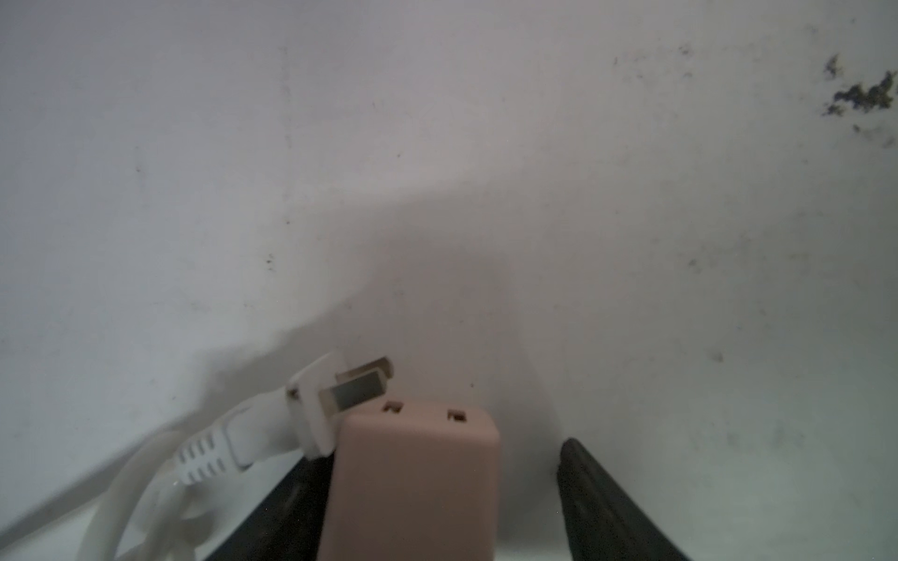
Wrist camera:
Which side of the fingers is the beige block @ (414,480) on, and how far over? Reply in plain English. 0.3 inches to the left to line up with the beige block @ (414,480).
